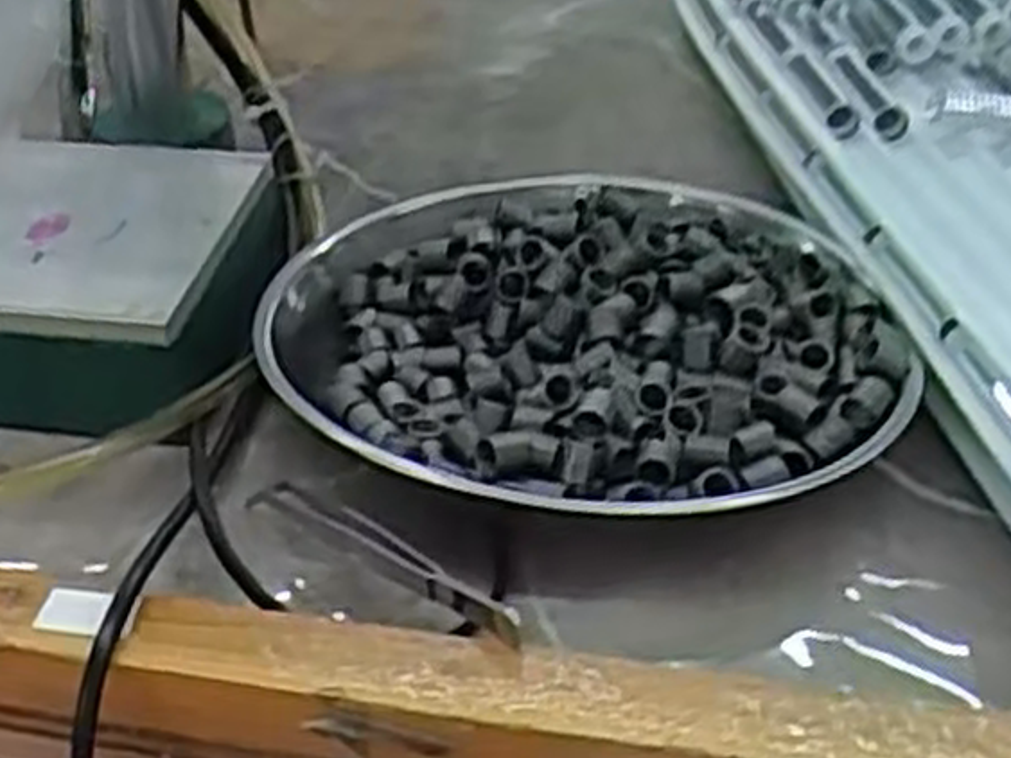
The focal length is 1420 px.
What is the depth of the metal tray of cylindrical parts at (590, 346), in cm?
46.1
